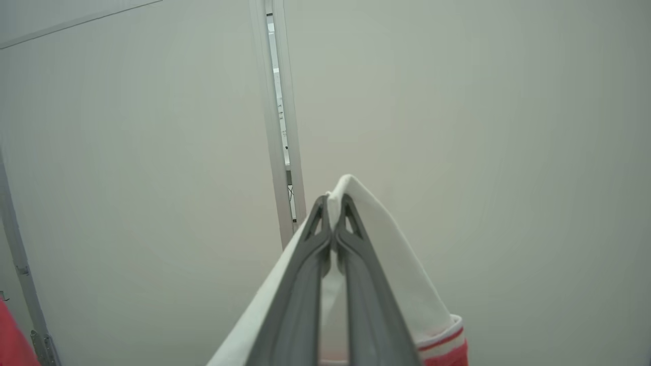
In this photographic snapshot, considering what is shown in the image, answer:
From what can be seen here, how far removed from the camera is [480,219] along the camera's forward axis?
0.646 metres

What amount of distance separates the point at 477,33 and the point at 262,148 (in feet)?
2.000

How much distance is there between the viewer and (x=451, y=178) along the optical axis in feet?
2.109

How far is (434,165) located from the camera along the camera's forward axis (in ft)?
2.114

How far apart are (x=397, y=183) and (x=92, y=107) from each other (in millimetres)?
920

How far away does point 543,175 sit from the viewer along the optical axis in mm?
615

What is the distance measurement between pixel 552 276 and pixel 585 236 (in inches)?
5.17

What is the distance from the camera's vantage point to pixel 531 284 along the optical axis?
2.122 ft

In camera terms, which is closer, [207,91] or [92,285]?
[207,91]

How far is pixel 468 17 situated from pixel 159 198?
96.5 centimetres

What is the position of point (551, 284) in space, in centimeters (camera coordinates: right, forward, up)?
(59.6, 64.1, -27.2)

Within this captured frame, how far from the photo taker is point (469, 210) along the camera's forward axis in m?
0.647

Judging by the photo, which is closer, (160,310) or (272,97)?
(272,97)

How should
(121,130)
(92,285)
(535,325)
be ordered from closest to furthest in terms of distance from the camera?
(535,325), (121,130), (92,285)

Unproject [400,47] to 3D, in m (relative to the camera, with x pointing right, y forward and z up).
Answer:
(0.185, 0.618, 0.335)

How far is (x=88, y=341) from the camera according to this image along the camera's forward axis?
0.849 meters

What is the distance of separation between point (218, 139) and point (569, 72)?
0.908 m

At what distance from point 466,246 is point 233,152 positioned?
679 millimetres

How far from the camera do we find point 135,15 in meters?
0.672

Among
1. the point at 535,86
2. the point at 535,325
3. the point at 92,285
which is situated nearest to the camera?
the point at 535,86

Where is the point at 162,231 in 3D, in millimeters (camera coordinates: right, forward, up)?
(-498, 758, -152)

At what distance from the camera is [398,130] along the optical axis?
2.112 ft

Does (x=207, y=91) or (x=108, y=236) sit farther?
(x=108, y=236)
